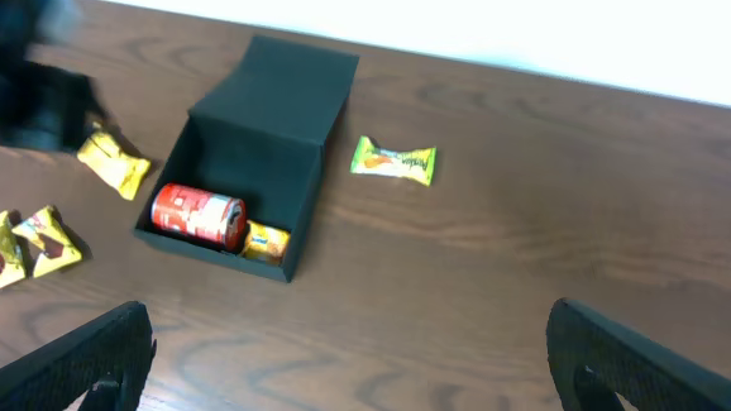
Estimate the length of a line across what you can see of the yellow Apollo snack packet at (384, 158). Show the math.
Real span ≈ 11.9 cm
Opposite edges: (354, 153), (432, 167)
Apparent span = √((432 − 354)² + (167 − 153)²) = 79 px
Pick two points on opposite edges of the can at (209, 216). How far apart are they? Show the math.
Real span ≈ 12.2 cm
Opposite edges: (154, 198), (244, 228)
Apparent span = √((244 − 154)² + (228 − 198)²) = 95 px
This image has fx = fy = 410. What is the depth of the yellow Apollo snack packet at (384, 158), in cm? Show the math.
Distance from the camera = focal length × real span ÷ apparent span = 410 × 11.9 ÷ 79 = 61.8 cm
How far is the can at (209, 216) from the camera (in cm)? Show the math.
Distance from the camera = focal length × real span ÷ apparent span = 410 × 12.2 ÷ 95 = 52.7 cm
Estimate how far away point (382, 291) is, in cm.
55.7
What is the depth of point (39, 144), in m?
0.311
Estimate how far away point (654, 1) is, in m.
0.591
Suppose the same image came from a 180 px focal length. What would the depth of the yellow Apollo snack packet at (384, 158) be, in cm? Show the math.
Distance from the camera = focal length × real span ÷ apparent span = 180 × 11.9 ÷ 79 = 27.1 cm
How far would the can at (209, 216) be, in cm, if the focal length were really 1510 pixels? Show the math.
Distance from the camera = focal length × real span ÷ apparent span = 1510 × 12.2 ÷ 95 = 193.9 cm
